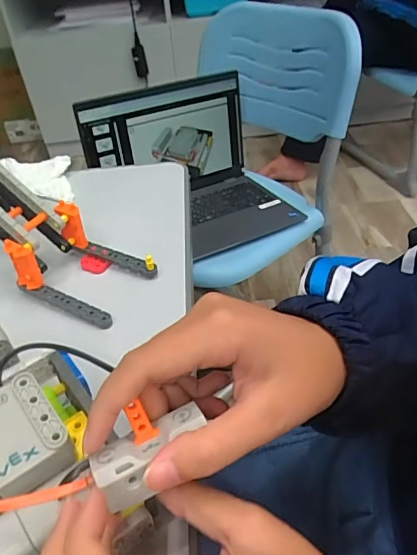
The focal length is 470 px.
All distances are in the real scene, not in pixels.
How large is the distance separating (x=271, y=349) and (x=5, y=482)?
0.445ft

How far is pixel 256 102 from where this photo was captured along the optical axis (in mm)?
999

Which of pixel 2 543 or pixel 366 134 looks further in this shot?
pixel 366 134

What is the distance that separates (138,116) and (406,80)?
3.491ft

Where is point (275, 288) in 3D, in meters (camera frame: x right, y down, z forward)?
(0.184, 0.031, 1.288)

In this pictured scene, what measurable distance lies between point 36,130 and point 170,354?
216.2 cm

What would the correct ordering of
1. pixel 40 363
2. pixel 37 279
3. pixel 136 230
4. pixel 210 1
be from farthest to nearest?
pixel 210 1 > pixel 136 230 > pixel 37 279 > pixel 40 363

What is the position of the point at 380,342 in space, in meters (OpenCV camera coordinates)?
(0.092, 0.034, 0.248)

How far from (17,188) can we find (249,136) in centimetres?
165.9

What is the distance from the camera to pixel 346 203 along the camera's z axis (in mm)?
1564

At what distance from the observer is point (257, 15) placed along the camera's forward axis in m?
0.935

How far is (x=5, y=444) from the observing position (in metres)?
0.222

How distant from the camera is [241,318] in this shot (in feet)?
0.688

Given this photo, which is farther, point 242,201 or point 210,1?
point 210,1

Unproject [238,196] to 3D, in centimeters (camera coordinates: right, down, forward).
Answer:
(6.4, -17.2, 100.2)

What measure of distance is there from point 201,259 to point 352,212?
871 mm

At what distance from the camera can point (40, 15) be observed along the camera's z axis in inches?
72.36

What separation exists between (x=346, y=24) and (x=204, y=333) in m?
0.850

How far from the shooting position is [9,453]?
219mm

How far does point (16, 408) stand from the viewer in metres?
0.234

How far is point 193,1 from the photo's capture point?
1719 mm

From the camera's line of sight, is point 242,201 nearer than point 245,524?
No

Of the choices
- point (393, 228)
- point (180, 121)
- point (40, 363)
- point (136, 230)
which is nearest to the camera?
point (40, 363)
